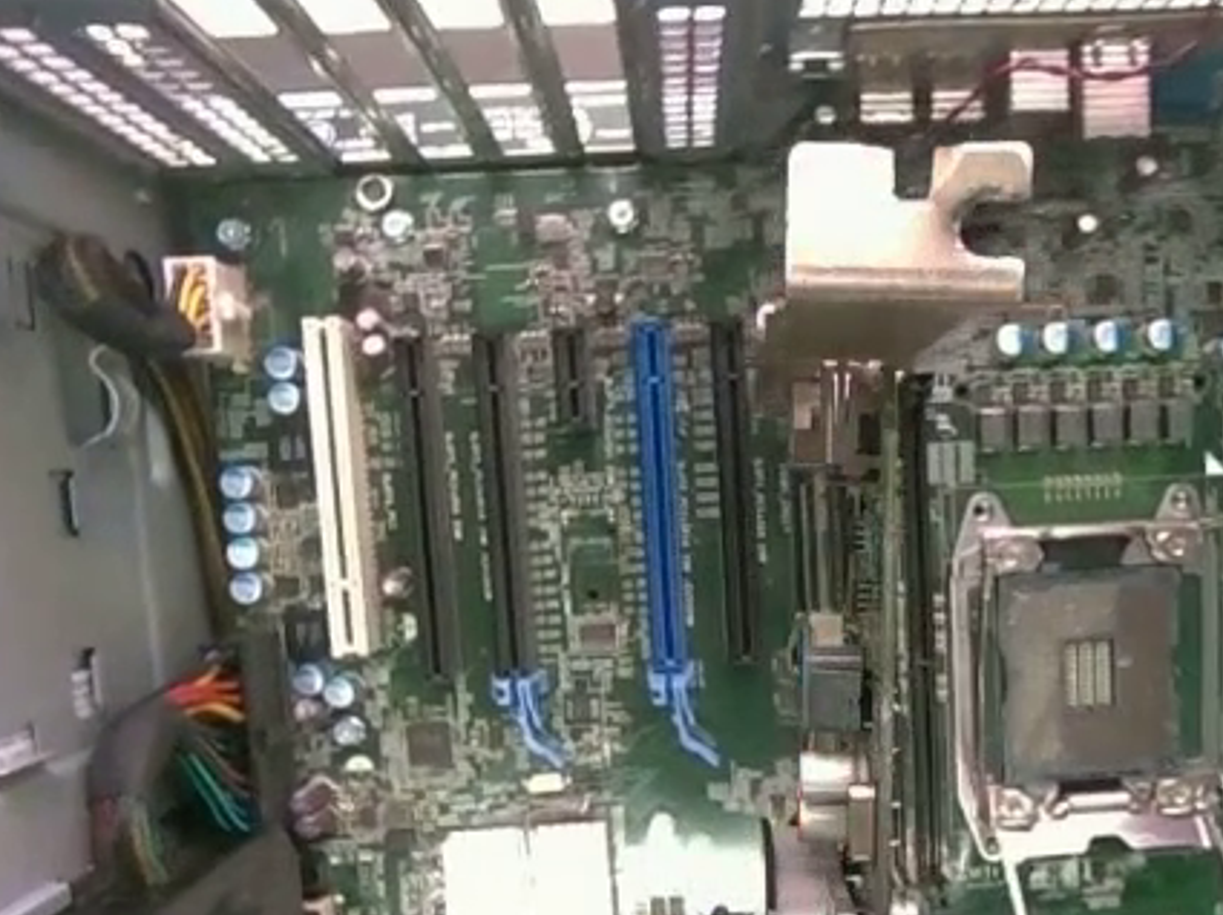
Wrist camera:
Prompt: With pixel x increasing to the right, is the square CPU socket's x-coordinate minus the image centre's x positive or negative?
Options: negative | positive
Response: positive

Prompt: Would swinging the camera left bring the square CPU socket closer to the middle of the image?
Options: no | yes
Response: no

